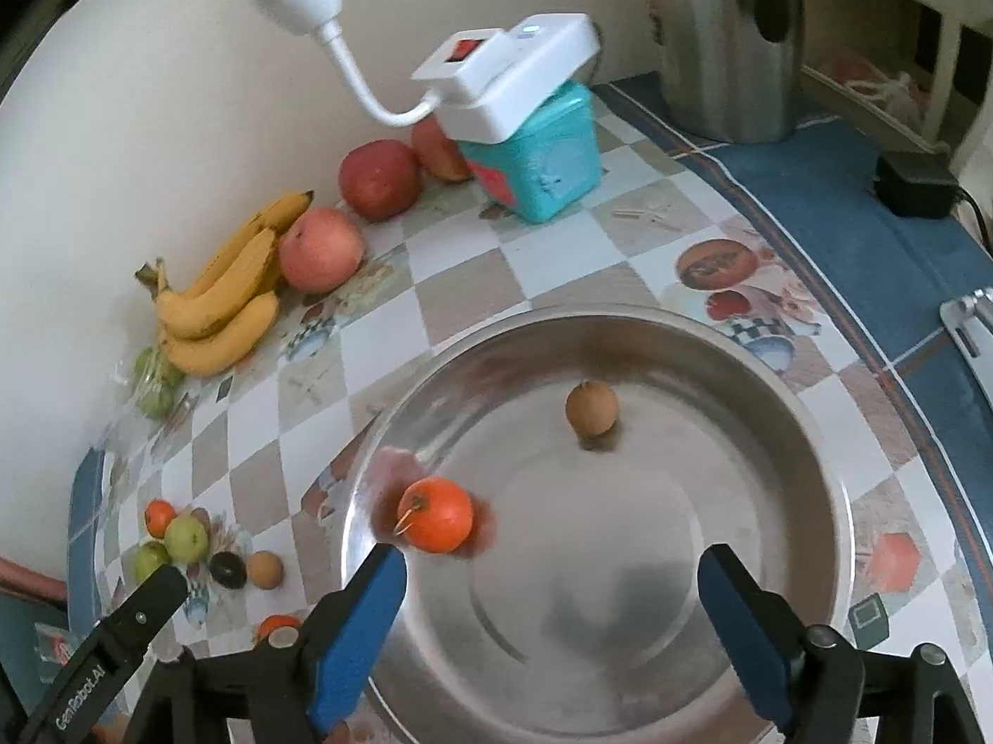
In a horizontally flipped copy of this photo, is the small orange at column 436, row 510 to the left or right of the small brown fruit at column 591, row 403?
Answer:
Right.
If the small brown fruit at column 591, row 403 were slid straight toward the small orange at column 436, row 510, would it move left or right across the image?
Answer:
Left.
